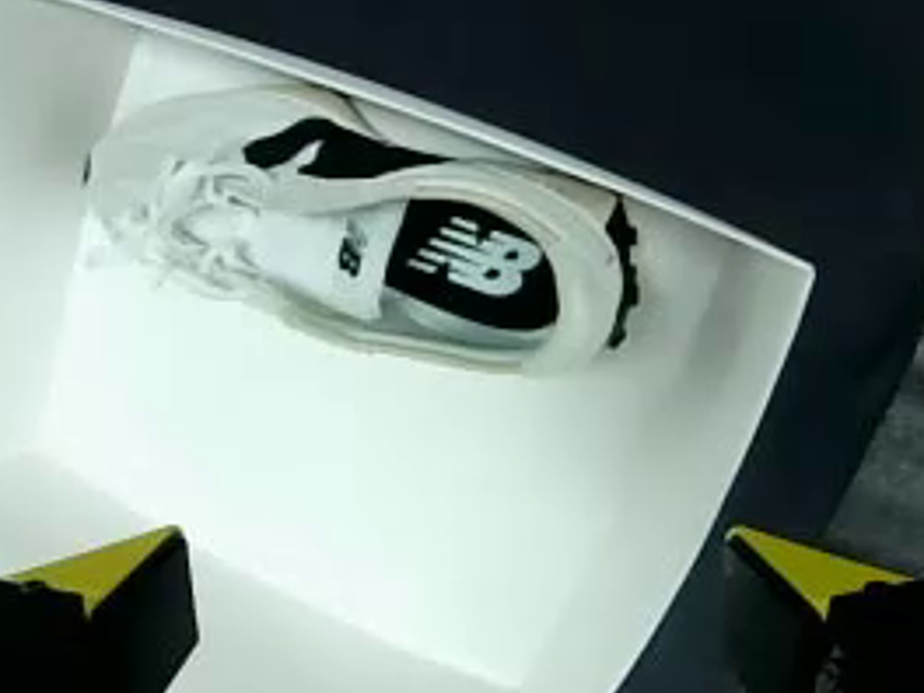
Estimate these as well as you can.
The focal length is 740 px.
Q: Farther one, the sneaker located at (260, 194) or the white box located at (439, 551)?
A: The farther one is the white box.
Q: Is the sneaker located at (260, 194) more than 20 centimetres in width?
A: No
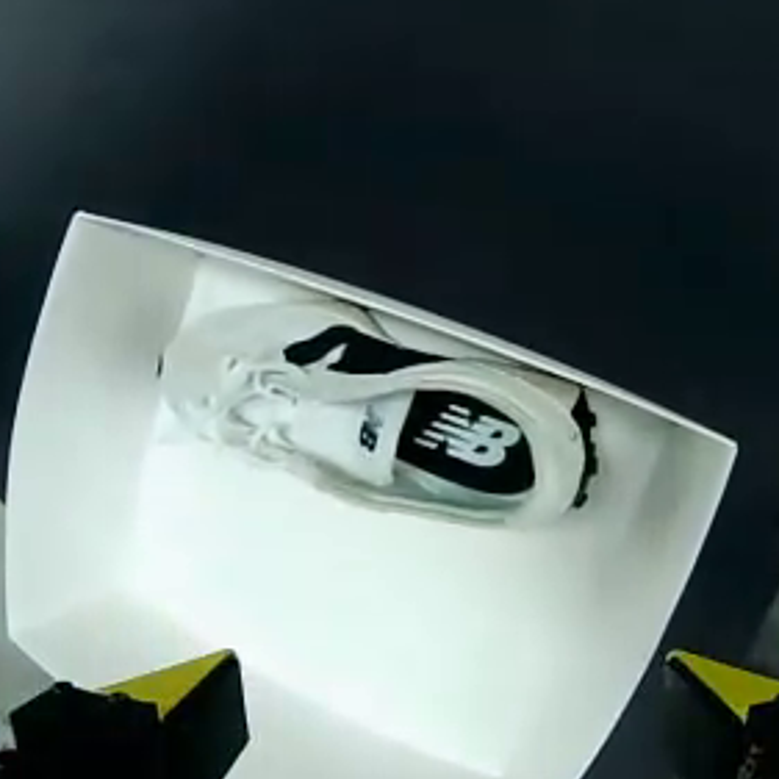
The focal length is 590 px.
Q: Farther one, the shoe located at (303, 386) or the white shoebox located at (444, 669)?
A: The farther one is the white shoebox.
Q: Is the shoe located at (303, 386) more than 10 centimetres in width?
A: No
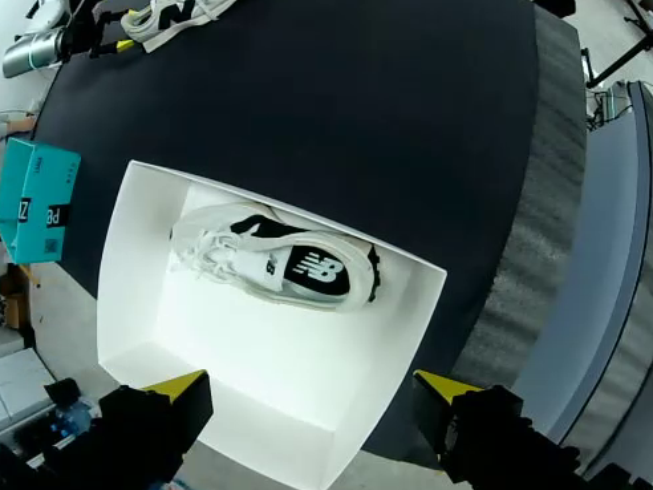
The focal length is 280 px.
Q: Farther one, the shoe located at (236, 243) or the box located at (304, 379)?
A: The farther one is the box.
